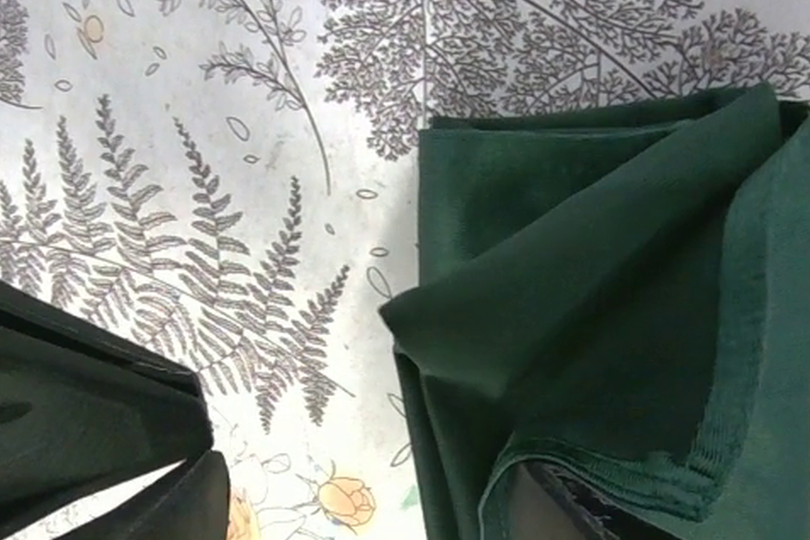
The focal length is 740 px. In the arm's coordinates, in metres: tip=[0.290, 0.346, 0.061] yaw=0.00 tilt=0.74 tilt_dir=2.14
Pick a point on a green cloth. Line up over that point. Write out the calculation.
Green cloth: at (605, 328)
Spot straight below the gripper: (461, 392)
Offset right in the image: about 0.040 m
Offset up in the image: about 0.026 m
Image right, in the arm's axes = (cos(yaw), sin(yaw)) = (cos(0.00), sin(0.00)) = (1.000, 0.000)
Image up, in the arm's axes = (-sin(yaw), cos(yaw)) = (0.000, 1.000)
Move = offset right * image right + offset up * image up = 0.040 * (1.000, 0.000) + 0.026 * (0.000, 1.000) = (0.040, 0.026) m
Target = tip + move = (0.290, 0.346) + (0.040, 0.026) = (0.330, 0.372) m
Distance to move = sqrt(0.040^2 + 0.026^2) = 0.048 m
Lined up already (within 0.02 m)? 0.048 >= 0.02, so no
